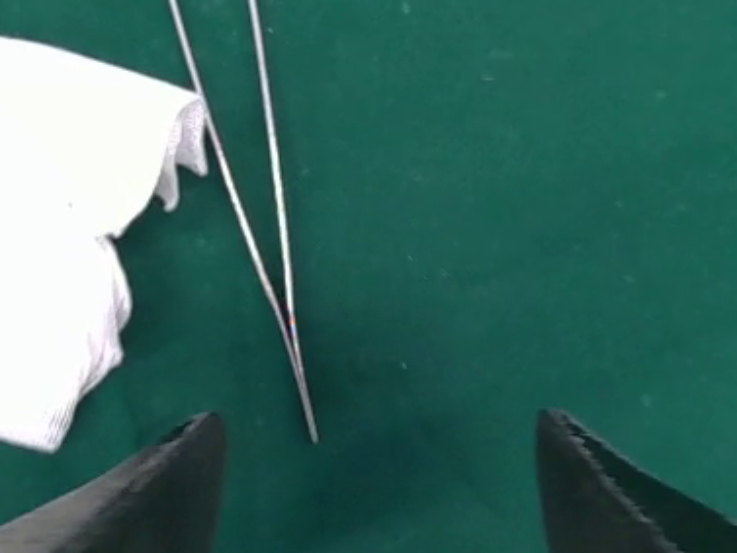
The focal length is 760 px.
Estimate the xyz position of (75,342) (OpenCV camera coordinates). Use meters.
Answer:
(-0.064, 0.015, 0.172)

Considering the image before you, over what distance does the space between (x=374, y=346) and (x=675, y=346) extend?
0.082 metres

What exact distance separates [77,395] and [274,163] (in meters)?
0.071

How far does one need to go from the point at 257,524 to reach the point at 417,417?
0.048 meters

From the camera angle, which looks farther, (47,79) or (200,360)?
(200,360)

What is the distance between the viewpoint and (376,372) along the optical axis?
0.193m

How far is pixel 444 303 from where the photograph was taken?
19.5 centimetres

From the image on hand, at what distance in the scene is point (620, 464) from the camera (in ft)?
0.353

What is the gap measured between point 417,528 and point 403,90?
112 mm

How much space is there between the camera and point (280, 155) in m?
0.190

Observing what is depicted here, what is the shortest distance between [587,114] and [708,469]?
0.103 m

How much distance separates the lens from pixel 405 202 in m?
0.193

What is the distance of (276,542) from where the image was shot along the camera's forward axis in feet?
0.628

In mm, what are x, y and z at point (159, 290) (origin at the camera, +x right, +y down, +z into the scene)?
(-50, 3, 188)

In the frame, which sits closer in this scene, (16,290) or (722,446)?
(16,290)

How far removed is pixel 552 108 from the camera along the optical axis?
19.6 centimetres

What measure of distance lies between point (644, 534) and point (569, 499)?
0.029 meters

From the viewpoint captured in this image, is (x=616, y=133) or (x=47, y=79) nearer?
(x=47, y=79)

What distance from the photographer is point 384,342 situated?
19.3cm

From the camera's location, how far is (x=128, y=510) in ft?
0.316

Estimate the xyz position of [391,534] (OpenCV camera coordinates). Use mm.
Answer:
(6, 66, 194)
